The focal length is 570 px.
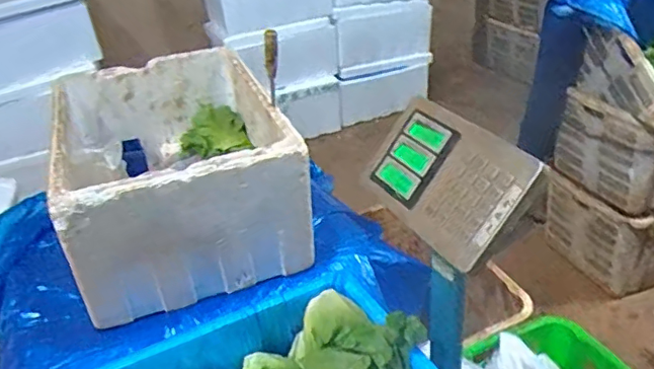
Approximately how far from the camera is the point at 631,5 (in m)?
1.627

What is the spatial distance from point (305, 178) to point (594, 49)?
104.8cm

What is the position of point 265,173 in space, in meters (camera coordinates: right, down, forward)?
(-0.108, -0.019, 1.012)

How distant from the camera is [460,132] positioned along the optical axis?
696mm

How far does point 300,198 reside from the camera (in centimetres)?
106.3

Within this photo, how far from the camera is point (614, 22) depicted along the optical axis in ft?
5.022

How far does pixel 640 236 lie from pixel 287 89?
1703 millimetres

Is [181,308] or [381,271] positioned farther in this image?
[381,271]

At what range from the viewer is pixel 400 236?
204.4 cm

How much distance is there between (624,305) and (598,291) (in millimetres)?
90

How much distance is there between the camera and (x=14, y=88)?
2.422 m

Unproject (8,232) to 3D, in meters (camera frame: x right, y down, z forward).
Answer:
(-0.745, 0.112, 1.340)

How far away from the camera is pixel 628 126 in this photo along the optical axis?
1.637 metres

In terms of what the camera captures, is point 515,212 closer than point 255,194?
Yes

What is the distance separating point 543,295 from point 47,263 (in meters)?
1.599

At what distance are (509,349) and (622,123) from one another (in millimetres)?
758

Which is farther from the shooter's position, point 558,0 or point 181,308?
point 558,0

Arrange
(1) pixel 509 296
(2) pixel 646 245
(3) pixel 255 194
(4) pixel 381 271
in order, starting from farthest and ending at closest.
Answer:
(2) pixel 646 245 → (1) pixel 509 296 → (4) pixel 381 271 → (3) pixel 255 194

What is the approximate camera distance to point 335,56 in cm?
289.5

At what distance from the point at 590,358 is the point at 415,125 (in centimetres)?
102.3

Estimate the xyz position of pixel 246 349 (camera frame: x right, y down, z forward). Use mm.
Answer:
(-128, 263, 914)

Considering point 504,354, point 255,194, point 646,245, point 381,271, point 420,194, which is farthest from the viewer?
point 646,245

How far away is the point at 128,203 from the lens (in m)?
0.945
